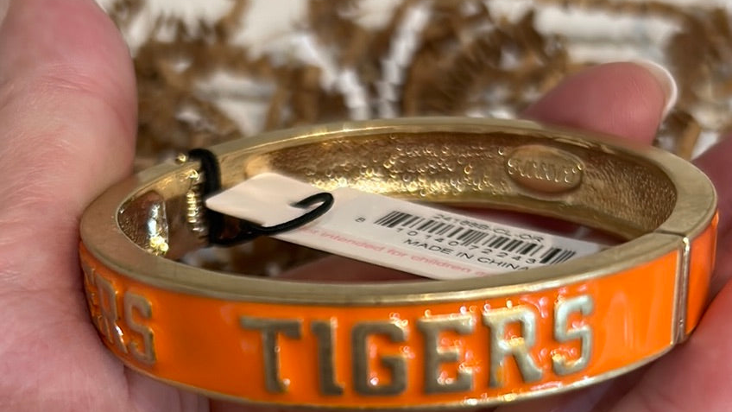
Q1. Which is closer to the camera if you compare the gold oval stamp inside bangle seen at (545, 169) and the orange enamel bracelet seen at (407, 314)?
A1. The orange enamel bracelet sits closer.

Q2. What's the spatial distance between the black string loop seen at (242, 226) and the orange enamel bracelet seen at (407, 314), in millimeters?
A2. Somewhere around 49 mm.

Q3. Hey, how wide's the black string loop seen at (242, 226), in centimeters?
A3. Looks like 1.1 cm.

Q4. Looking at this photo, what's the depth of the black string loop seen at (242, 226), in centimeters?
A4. It's about 20.2 cm away.

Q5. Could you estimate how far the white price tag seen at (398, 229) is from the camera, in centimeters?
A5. I'd estimate 19.1 cm.

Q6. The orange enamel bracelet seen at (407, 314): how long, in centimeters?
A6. My estimate is 6.2 cm.

